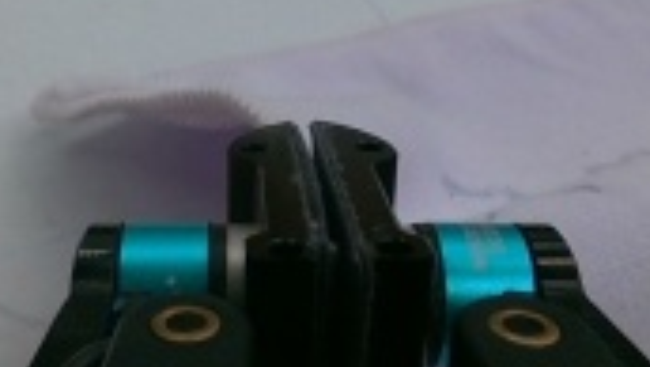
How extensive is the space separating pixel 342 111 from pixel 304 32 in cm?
3.7

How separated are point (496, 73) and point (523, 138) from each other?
0.090 feet

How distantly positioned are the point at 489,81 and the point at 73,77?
11.9 centimetres

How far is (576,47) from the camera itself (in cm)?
26.5

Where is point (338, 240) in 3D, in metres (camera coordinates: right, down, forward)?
(0.001, 0.006, 0.089)

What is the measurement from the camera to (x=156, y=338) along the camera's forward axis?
2.68 inches

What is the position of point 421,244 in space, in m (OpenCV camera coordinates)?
(0.009, 0.006, 0.082)

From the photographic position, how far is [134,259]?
0.271 feet

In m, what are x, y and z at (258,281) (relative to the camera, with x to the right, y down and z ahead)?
(-0.007, 0.010, 0.081)

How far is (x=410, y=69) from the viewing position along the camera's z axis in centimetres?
23.9

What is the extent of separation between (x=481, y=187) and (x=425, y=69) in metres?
0.046

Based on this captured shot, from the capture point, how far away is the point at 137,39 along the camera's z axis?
22.2 cm

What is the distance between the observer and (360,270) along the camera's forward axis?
8.1 centimetres

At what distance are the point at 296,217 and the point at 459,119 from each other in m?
0.152

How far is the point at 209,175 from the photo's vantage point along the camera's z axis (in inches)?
7.91

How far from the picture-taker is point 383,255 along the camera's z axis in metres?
0.080

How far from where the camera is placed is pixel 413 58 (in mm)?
243

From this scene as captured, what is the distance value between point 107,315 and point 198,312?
0.012 meters
